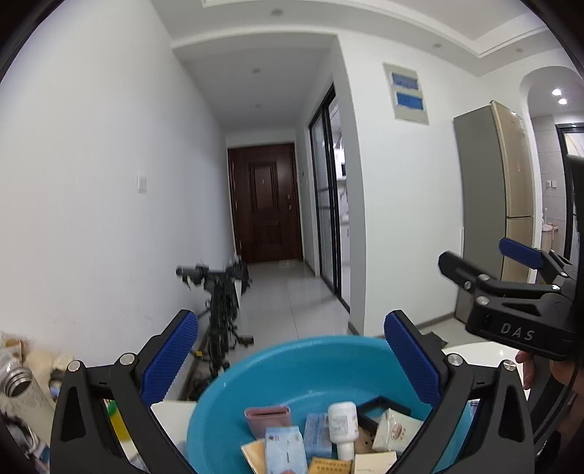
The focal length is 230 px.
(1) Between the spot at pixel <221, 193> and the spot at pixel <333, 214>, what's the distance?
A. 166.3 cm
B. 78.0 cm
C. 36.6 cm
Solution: A.
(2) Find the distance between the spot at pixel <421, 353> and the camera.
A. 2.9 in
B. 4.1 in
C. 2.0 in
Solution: A.
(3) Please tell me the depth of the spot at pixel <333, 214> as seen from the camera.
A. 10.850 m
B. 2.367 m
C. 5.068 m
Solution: B.
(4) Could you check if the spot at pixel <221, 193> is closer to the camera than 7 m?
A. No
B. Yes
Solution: B.
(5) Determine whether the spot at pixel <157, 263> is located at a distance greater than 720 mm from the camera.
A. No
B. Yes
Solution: B.
